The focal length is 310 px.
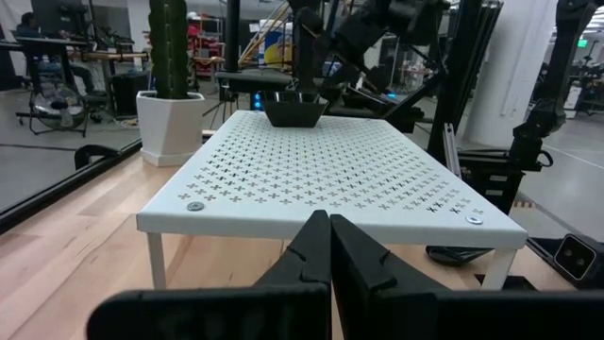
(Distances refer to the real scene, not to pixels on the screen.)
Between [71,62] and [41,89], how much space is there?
390 millimetres

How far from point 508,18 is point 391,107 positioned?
2.661m

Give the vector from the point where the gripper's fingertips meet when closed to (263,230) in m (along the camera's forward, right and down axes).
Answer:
(0.074, -0.035, 0.016)

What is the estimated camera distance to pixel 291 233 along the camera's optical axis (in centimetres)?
18.5

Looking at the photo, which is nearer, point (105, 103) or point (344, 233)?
point (344, 233)

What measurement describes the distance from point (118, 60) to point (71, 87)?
56.8 centimetres

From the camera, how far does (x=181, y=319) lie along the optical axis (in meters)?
0.036

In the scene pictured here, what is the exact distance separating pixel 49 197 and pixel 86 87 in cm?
339.9

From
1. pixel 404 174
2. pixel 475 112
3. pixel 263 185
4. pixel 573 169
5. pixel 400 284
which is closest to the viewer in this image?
pixel 400 284

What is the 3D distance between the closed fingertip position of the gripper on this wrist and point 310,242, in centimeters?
3.1

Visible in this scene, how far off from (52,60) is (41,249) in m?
3.374

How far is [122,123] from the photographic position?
3097 millimetres

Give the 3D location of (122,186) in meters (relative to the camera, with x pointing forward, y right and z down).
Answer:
(0.519, -0.312, 0.023)

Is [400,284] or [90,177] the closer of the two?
[400,284]

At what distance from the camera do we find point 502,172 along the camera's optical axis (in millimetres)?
792

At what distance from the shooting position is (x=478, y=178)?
31.83 inches

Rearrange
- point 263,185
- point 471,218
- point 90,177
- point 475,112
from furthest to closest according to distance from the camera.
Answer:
point 475,112, point 90,177, point 263,185, point 471,218

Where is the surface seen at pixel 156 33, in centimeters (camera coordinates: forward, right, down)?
(54.4, -26.7, -25.0)

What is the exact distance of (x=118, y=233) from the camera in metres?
0.406

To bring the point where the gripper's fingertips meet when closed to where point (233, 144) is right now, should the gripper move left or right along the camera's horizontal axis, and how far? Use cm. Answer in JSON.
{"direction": "left", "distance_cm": 8.1}

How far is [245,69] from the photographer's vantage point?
1293mm

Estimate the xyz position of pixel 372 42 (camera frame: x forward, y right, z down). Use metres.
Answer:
(0.478, 0.106, -0.204)

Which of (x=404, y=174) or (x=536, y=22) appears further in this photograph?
(x=536, y=22)

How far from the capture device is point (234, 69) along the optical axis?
1.212 m

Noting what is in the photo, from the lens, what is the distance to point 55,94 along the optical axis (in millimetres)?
2824

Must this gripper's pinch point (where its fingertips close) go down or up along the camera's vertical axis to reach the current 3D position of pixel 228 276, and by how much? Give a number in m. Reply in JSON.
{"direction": "down", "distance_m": 0.100}

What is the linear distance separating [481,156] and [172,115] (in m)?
0.771
